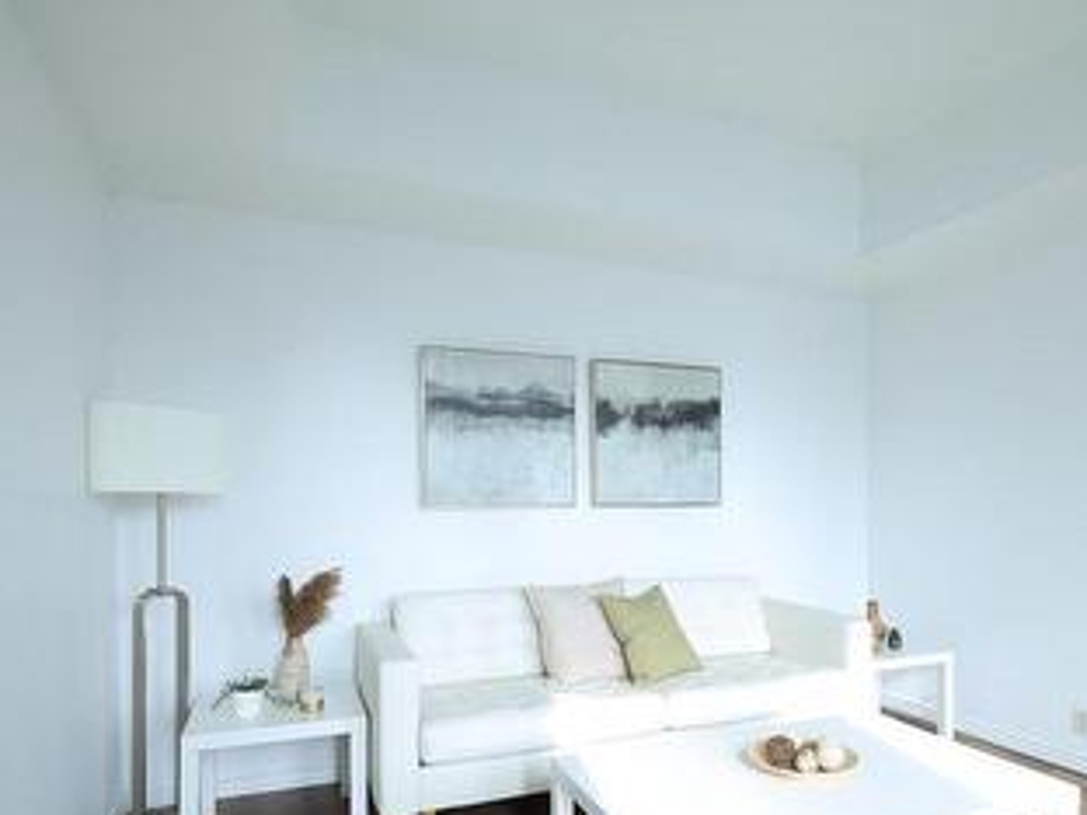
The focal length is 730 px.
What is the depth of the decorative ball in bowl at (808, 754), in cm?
193.0
